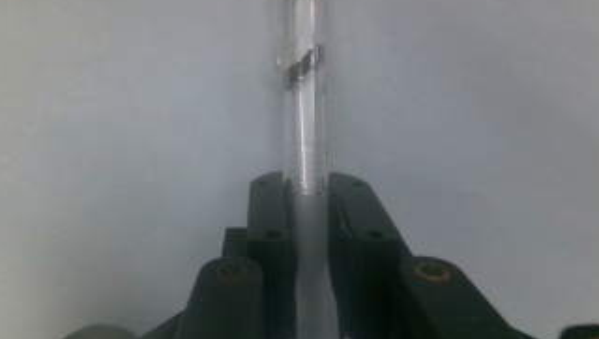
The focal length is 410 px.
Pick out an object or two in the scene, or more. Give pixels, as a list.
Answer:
- clear plastic pen (304,105)

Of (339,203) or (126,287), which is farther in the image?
(126,287)

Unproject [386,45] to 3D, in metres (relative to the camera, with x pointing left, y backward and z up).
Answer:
(-0.027, -0.129, 0.038)

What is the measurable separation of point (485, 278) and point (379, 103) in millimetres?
60

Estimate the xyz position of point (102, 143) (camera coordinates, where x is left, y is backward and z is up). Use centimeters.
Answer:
(6.1, -12.1, 0.8)

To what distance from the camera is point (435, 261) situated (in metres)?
0.073

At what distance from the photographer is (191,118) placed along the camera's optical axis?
0.123m

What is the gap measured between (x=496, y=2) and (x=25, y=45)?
14.9 cm

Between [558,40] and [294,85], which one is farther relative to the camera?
[558,40]

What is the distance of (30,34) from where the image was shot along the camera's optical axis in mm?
124

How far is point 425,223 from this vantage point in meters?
0.123

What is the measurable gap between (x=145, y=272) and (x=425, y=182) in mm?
88

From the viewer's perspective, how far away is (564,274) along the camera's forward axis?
0.406ft

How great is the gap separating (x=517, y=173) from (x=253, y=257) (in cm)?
9.1

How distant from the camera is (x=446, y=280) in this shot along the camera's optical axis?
0.222 feet

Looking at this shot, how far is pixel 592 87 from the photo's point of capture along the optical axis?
0.431 feet

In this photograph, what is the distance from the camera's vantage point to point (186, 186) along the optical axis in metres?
0.121
